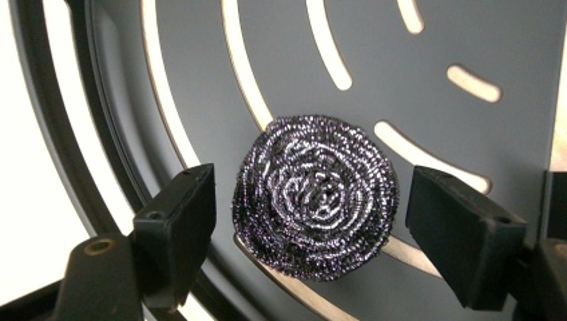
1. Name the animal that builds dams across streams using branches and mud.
The beaver
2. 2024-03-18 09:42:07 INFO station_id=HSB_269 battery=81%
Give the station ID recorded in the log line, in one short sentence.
The station ID is HSB_269.
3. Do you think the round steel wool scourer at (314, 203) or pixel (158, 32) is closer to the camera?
The round steel wool scourer at (314, 203).
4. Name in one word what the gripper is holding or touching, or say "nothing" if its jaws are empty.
Nothing
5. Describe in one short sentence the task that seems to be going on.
The gripper seems to be lined up to pick up, or to have just put down, a metal scourer on a grey slotted surface.
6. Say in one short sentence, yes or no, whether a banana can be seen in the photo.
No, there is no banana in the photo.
